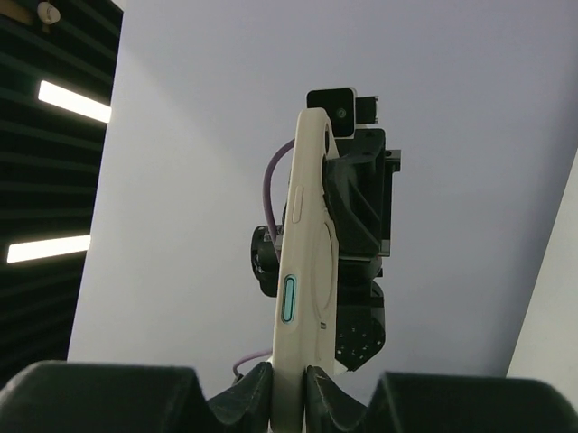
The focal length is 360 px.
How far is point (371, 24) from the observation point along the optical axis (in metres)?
0.573

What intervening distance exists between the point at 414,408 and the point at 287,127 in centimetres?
59.0

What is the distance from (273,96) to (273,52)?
74 mm

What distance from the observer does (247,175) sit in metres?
0.614

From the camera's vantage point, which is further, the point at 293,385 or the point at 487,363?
the point at 487,363

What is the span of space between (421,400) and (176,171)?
63.3cm

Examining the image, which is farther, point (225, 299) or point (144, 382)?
point (225, 299)

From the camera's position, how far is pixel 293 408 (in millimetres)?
109

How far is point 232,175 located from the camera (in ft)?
2.024

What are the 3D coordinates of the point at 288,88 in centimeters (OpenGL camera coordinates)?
(0.2, 21.3, -59.9)

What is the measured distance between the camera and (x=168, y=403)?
0.118 ft

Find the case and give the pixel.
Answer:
(302, 271)

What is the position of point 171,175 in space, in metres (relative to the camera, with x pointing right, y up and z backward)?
(-0.205, 0.070, -0.627)

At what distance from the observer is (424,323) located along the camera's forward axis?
587 mm

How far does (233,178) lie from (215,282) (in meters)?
0.188

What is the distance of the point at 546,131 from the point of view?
1.784 feet

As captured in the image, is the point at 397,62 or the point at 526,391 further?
the point at 397,62

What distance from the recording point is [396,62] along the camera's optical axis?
1.880 ft
